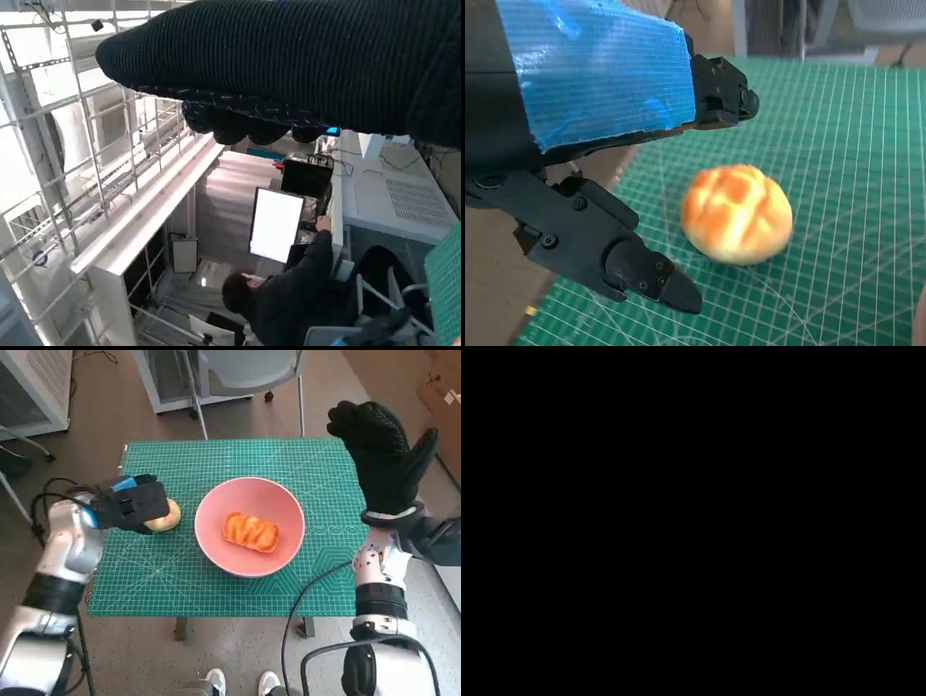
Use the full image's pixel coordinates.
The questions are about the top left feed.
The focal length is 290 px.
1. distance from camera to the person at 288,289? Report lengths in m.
About 1.173m.
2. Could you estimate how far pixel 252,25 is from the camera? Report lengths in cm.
About 6.2cm.
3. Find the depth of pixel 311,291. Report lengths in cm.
About 116.3cm.
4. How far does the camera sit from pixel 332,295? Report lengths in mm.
About 1218mm.
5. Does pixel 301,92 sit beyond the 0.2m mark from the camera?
No.
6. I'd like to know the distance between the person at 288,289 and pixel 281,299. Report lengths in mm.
About 50mm.
